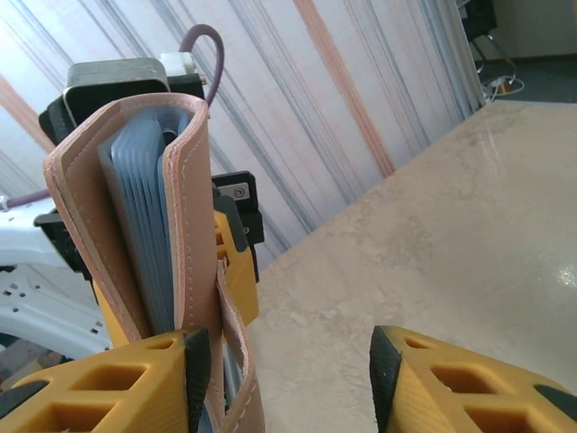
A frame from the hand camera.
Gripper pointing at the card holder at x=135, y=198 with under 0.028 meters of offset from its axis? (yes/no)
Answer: no
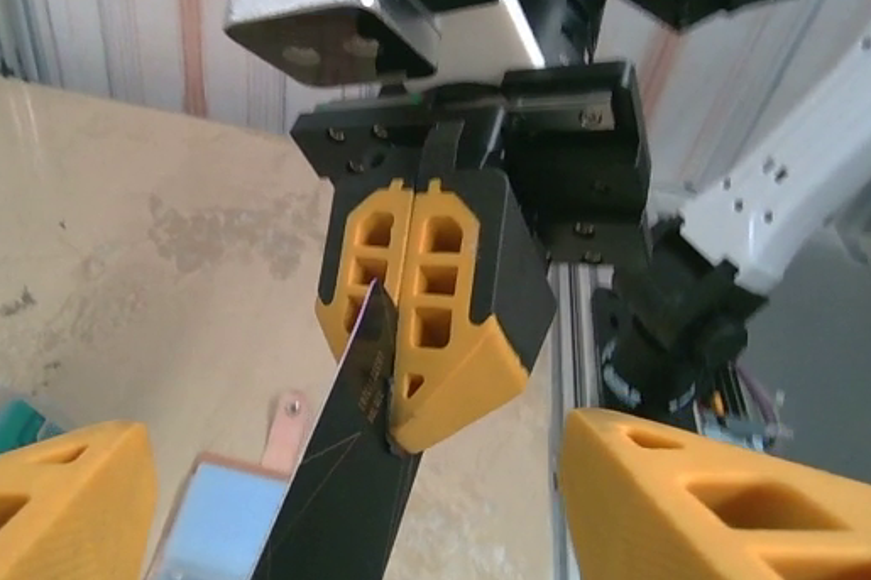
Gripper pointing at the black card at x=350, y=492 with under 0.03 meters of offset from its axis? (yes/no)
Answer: no
